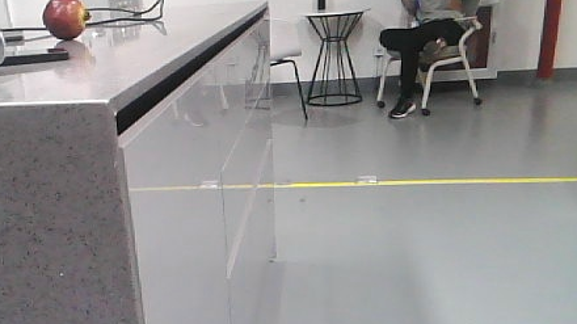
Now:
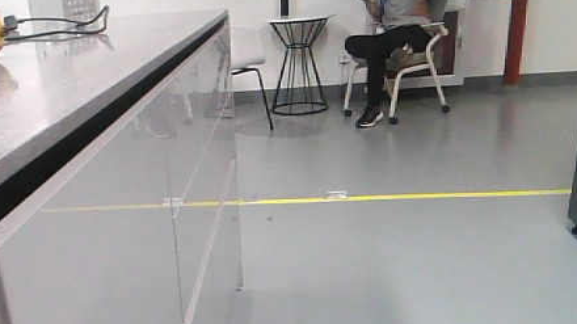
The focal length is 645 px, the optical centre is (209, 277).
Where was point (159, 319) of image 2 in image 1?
[211, 248]
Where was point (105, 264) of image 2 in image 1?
[178, 187]
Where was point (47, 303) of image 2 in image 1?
[147, 197]
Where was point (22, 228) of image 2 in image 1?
[136, 139]
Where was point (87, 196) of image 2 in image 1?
[168, 132]
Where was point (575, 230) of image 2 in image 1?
out of view
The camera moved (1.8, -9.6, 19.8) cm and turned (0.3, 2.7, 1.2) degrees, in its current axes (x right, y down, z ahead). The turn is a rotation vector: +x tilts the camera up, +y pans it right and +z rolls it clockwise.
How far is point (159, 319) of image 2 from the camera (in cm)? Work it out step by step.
In image 1: (211, 248)
Lens distortion: small
Corrected for the turn = (211, 248) rotated by (-0.3, -2.7, -1.2) degrees = (180, 252)
Parallax in y = 252 - 319 = -67 px
Pixels from centre = 252 - 277 = -25 px
Depth = (focal length * move down - pixels from centre * move ahead) / parallax = (645 * (-9.6) - (-25) * 19.8) / (-67) = (-6192 - (-495)) / (-67) = -5697 / (-67) = 85.0 cm
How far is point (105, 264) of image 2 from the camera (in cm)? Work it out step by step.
In image 1: (178, 187)
Lens distortion: small
Corrected for the turn = (178, 187) rotated by (-0.3, -2.7, -1.2) degrees = (146, 191)
Parallax in y = 191 - 264 = -73 px
Pixels from centre = 191 - 277 = -86 px
Depth = (focal length * move down - pixels from centre * move ahead) / parallax = (645 * (-9.6) - (-86) * 19.8) / (-73) = (-6192 - (-1702.8)) / (-73) = -4489.2 / (-73) = 61.5 cm
